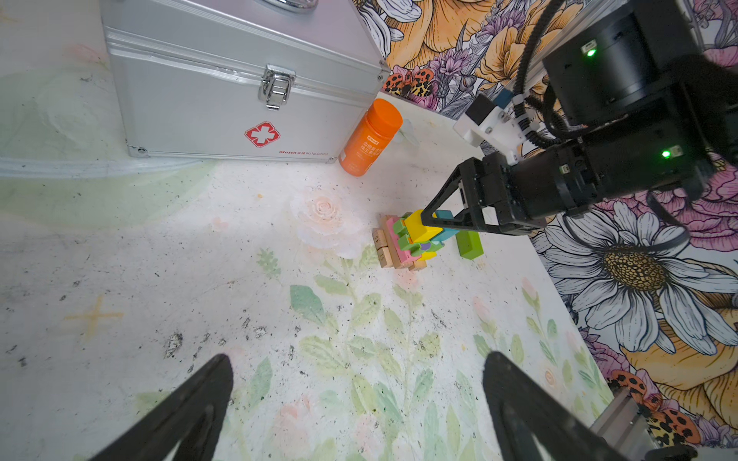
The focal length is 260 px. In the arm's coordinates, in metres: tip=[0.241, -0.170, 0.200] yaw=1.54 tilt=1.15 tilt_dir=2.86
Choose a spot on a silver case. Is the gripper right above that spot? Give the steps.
Silver case: pixel (193, 53)
Spot straight below the gripper: (251, 401)
Error right in the image ≈ -0.121 m
Error up in the image ≈ 0.213 m
Image right, in the arm's axes = (cos(yaw), sin(yaw)) = (cos(1.54), sin(1.54)) = (0.031, 1.000)
Image up, in the arm's axes = (-sin(yaw), cos(yaw)) = (-1.000, 0.031)
Move = error right × image right + error up × image up = -0.121 × (0.031, 1.000) + 0.213 × (-1.000, 0.031) = (-0.217, -0.114) m
New position = tip + move = (0.241, -0.170) + (-0.217, -0.114) = (0.024, -0.284) m
Distance to move = √((-0.217)² + (-0.114)²) = 0.245 m
Lined up (within 0.02 m)? 0.245 ≥ 0.02, so no
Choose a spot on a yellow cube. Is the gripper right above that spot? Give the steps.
Yellow cube: pixel (421, 232)
Spot straight below the gripper: (251, 401)
Error right in the image ≈ 0.148 m
Error up in the image ≈ 0.163 m
Image right, in the arm's axes = (cos(yaw), sin(yaw)) = (cos(1.54), sin(1.54)) = (0.031, 1.000)
Image up, in the arm's axes = (-sin(yaw), cos(yaw)) = (-1.000, 0.031)
Move = error right × image right + error up × image up = 0.148 × (0.031, 1.000) + 0.163 × (-1.000, 0.031) = (-0.158, 0.153) m
New position = tip + move = (0.241, -0.170) + (-0.158, 0.153) = (0.083, -0.017) m
Distance to move = √((-0.158)² + 0.153²) = 0.220 m
Lined up (within 0.02 m)? 0.220 ≥ 0.02, so no
